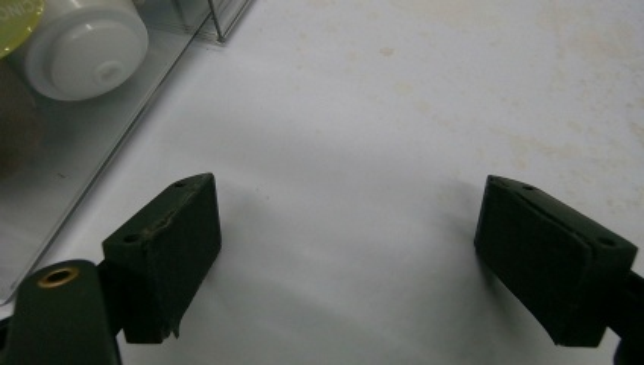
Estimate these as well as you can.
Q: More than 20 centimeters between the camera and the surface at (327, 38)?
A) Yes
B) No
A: B) No
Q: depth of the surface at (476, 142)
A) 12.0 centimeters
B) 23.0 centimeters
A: A) 12.0 centimeters
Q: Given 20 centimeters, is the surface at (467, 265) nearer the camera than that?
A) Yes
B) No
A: A) Yes
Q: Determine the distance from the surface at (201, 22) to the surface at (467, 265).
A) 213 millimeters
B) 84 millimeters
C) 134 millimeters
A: C) 134 millimeters
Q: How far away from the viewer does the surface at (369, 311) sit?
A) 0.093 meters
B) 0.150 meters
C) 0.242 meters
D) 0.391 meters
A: A) 0.093 meters
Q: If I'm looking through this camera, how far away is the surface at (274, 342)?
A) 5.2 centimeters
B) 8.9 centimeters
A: B) 8.9 centimeters
